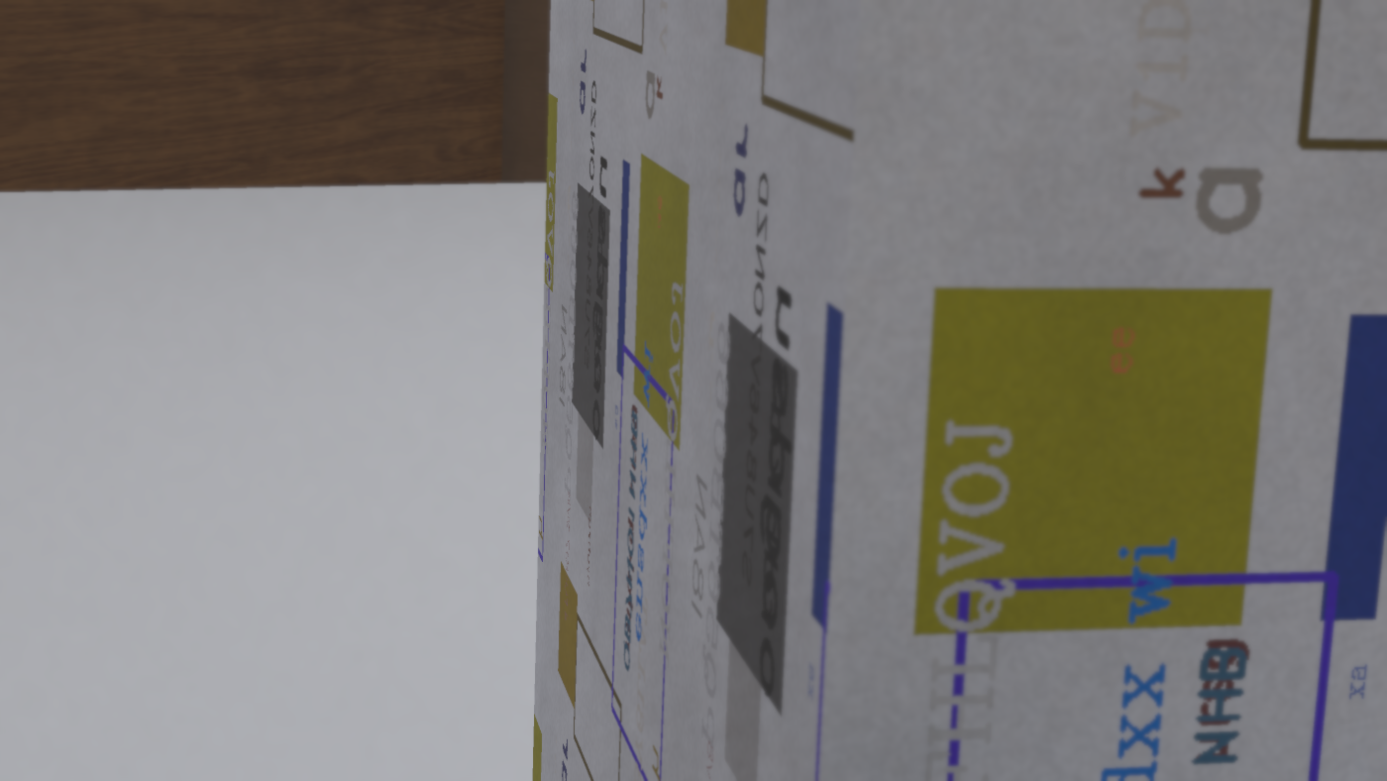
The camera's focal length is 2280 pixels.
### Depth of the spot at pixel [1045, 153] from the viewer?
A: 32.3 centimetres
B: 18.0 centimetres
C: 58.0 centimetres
B

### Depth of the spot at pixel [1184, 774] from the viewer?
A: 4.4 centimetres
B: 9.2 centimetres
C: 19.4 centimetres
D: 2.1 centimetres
C

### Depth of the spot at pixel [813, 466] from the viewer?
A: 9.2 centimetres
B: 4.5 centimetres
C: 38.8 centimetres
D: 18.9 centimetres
D

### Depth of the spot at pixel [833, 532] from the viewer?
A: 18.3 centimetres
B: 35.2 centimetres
A

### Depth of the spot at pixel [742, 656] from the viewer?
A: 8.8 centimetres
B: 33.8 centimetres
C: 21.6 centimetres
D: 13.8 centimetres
C

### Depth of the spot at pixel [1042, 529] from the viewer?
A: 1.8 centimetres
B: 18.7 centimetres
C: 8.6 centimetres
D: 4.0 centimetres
B

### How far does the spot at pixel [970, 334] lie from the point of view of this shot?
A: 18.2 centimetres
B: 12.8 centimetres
A

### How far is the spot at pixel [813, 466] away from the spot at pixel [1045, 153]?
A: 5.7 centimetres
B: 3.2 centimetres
B

